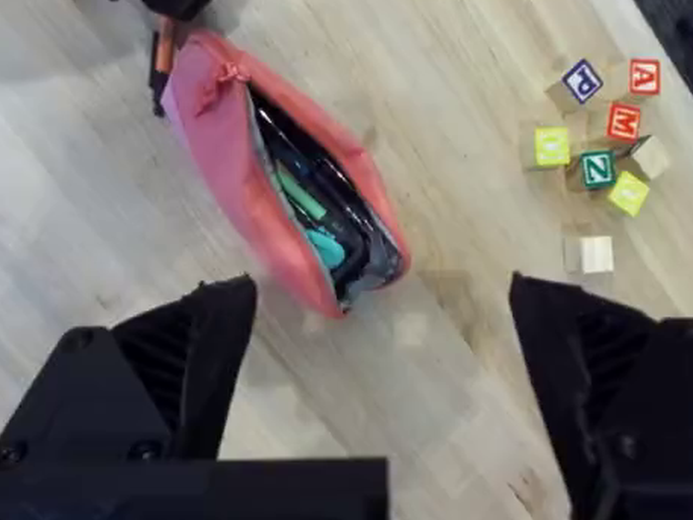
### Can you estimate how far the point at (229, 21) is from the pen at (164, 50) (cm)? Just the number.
5.9

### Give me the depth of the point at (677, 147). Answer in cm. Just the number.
50.2

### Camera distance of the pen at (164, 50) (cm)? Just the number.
42.5

